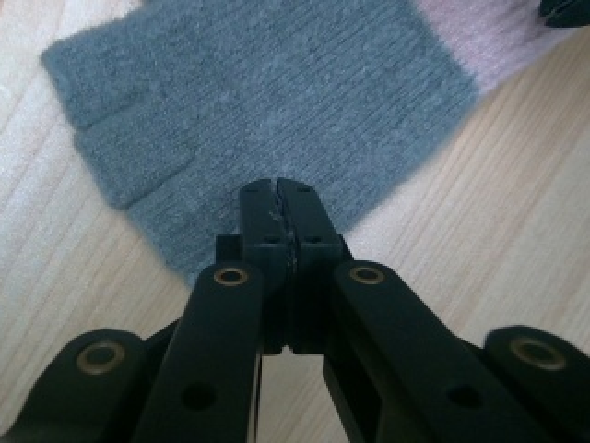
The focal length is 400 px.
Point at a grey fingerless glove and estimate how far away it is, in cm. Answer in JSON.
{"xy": [271, 102], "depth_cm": 11.6}
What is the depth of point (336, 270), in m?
0.078
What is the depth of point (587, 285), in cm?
12.8
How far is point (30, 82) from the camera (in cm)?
11.3
